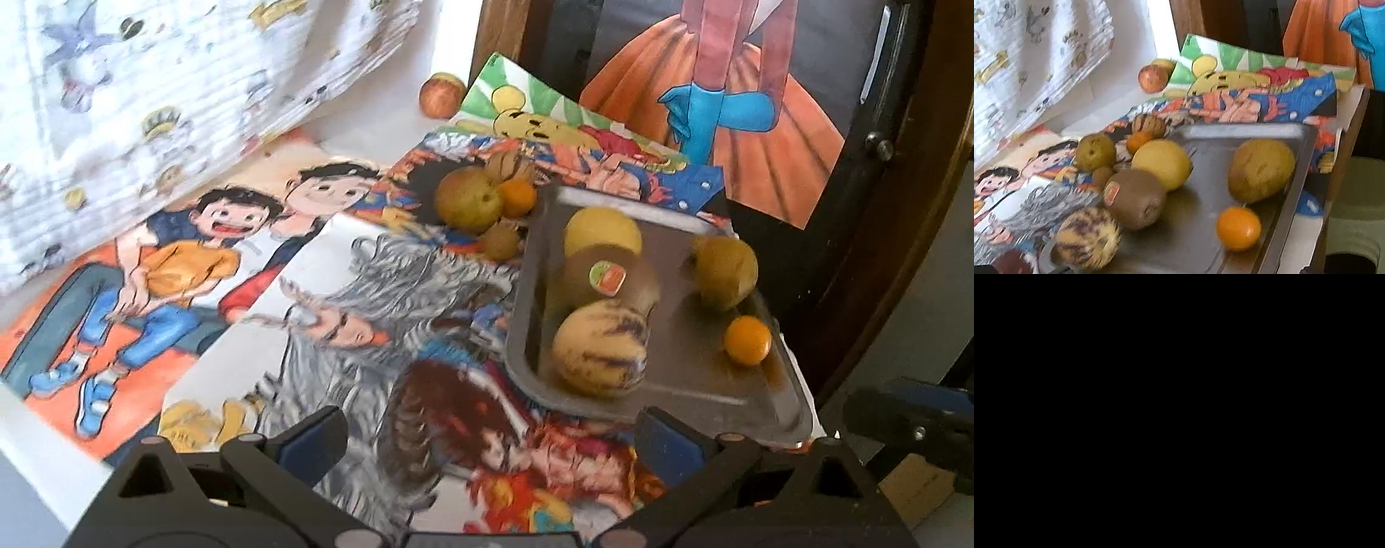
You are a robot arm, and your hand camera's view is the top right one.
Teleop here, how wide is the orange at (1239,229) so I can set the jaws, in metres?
0.03 metres.
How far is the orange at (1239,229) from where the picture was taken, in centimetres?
26 centimetres.
